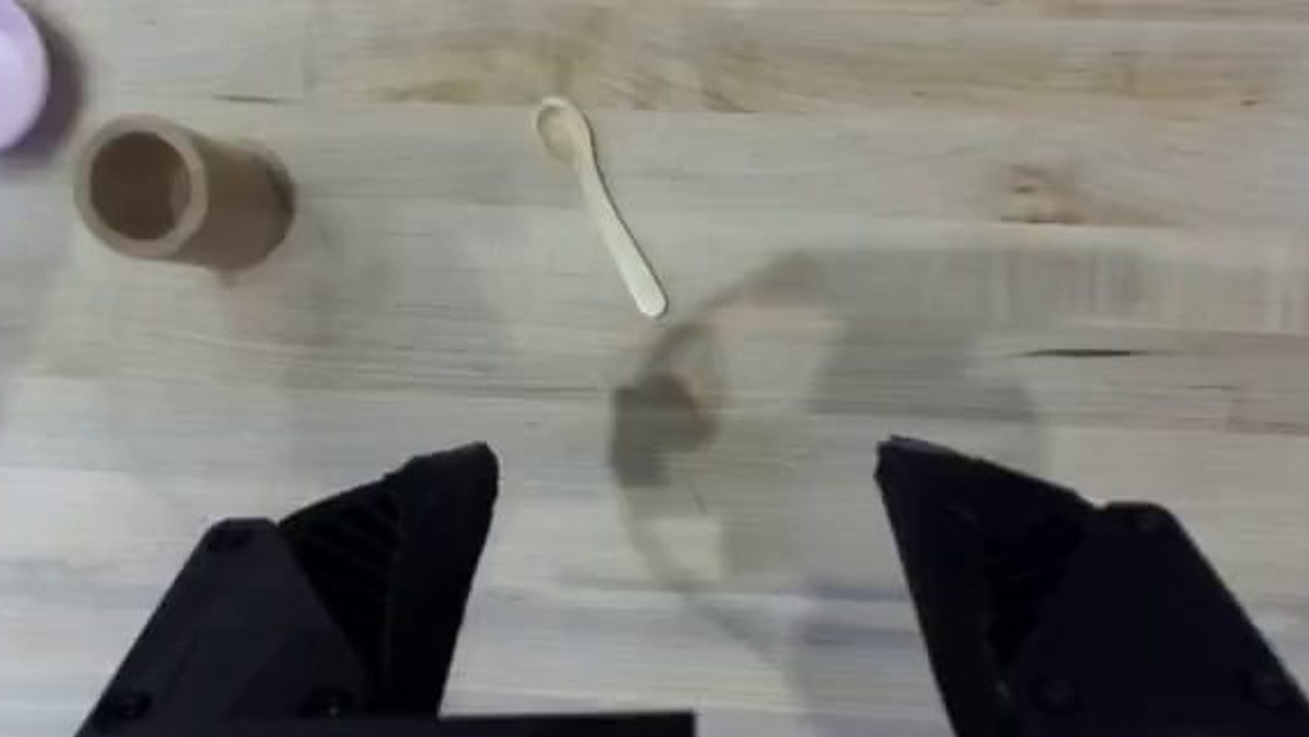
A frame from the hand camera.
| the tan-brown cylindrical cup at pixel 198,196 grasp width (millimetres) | 54 |
